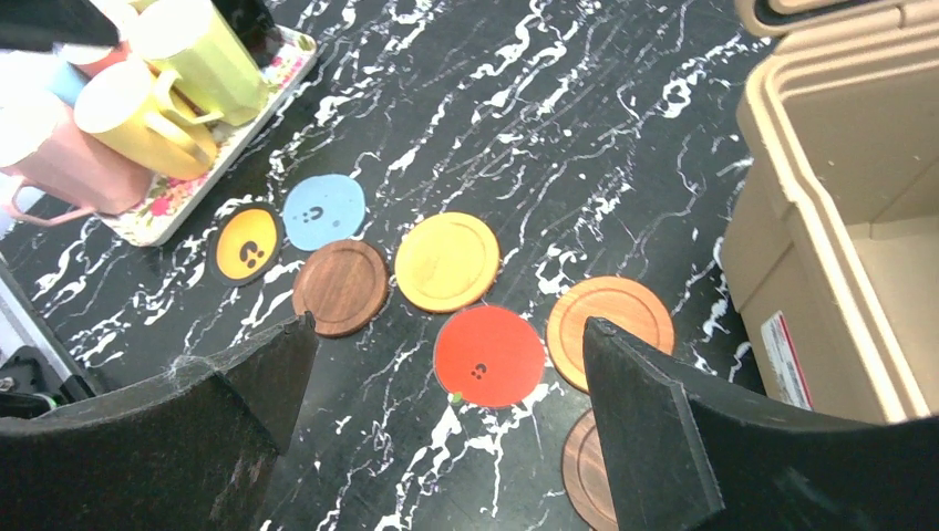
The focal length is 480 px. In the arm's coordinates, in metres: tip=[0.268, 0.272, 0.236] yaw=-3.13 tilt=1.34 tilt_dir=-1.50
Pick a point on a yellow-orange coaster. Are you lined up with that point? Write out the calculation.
Yellow-orange coaster: at (447, 259)
Going straight down, the gripper lands at: (536, 426)
Error right in the image ~ -0.062 m
Error up in the image ~ 0.136 m
Image right, in the arm's axes = (cos(yaw), sin(yaw)) = (cos(-3.13), sin(-3.13)) = (-1.000, -0.012)
Image up, in the arm's axes = (-sin(yaw), cos(yaw)) = (0.012, -1.000)
Move = error right * image right + error up * image up = -0.062 * (-1.000, -0.012) + 0.136 * (0.012, -1.000) = (0.064, -0.135) m
Target = tip + move = (0.268, 0.272) + (0.064, -0.135) = (0.332, 0.137) m
Length of the move = sqrt(0.064**2 + (-0.135)**2) = 0.149 m
Lined up (within 0.02 m)? 0.149 >= 0.02, so no
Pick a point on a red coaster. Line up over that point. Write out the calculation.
Red coaster: at (491, 349)
Going straight down, the gripper lands at: (536, 426)
Error right in the image ~ -0.029 m
Error up in the image ~ 0.058 m
Image right, in the arm's axes = (cos(yaw), sin(yaw)) = (cos(-3.13), sin(-3.13)) = (-1.000, -0.012)
Image up, in the arm's axes = (-sin(yaw), cos(yaw)) = (0.012, -1.000)
Move = error right * image right + error up * image up = -0.029 * (-1.000, -0.012) + 0.058 * (0.012, -1.000) = (0.030, -0.058) m
Target = tip + move = (0.268, 0.272) + (0.030, -0.058) = (0.298, 0.214) m
Length of the move = sqrt(0.030**2 + (-0.058)**2) = 0.065 m
Lined up to begin with (within 0.02 m)? 0.065 >= 0.02, so no
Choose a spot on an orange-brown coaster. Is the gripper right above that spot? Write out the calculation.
Orange-brown coaster: at (340, 284)
Going straight down, the gripper lands at: (536, 426)
Error right in the image ~ -0.160 m
Error up in the image ~ 0.124 m
Image right, in the arm's axes = (cos(yaw), sin(yaw)) = (cos(-3.13), sin(-3.13)) = (-1.000, -0.012)
Image up, in the arm's axes = (-sin(yaw), cos(yaw)) = (0.012, -1.000)
Move = error right * image right + error up * image up = -0.160 * (-1.000, -0.012) + 0.124 * (0.012, -1.000) = (0.161, -0.122) m
Target = tip + move = (0.268, 0.272) + (0.161, -0.122) = (0.429, 0.150) m
Length of the move = sqrt(0.161**2 + (-0.122)**2) = 0.202 m
Lined up (within 0.02 m)? 0.202 >= 0.02, so no
